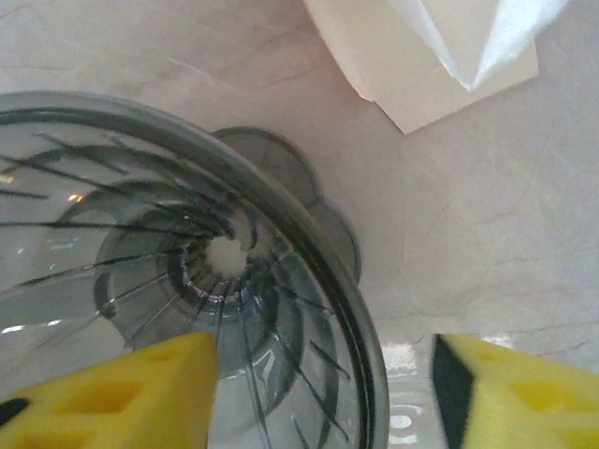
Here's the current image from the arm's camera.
(1) Between the grey dripper at (198, 261) and the coffee filter at (428, 31), which has the smaller pixel column number, counting from the image's left edge: the grey dripper at (198, 261) or the coffee filter at (428, 31)?
Solution: The grey dripper.
(2) Measured horizontally, which is nearer the right border of the photo: the grey dripper at (198, 261) or the coffee filter at (428, 31)?
Solution: The coffee filter.
(3) Working up from the photo's lower edge, would the grey dripper at (198, 261) be met later than the coffee filter at (428, 31)?
Solution: No.
